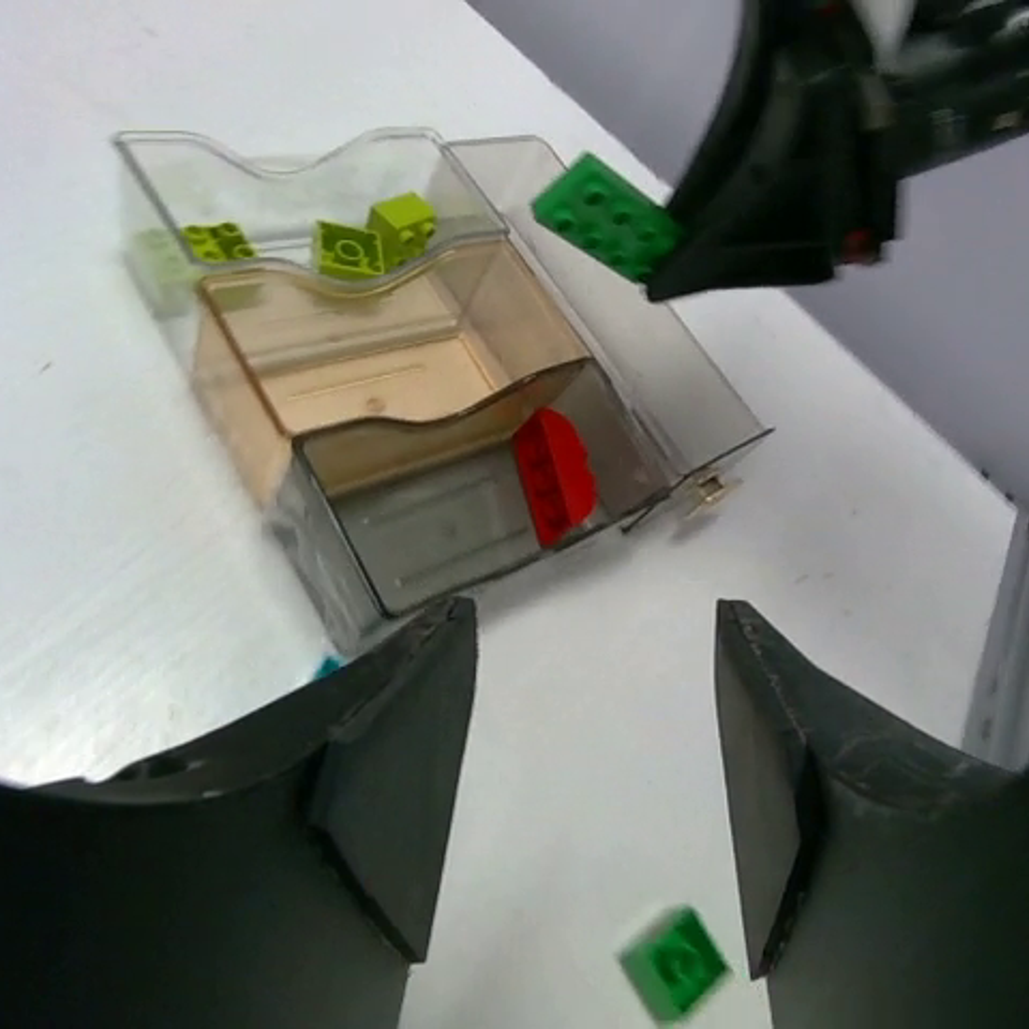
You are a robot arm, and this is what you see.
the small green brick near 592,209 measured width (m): 0.03
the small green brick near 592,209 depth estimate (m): 0.32
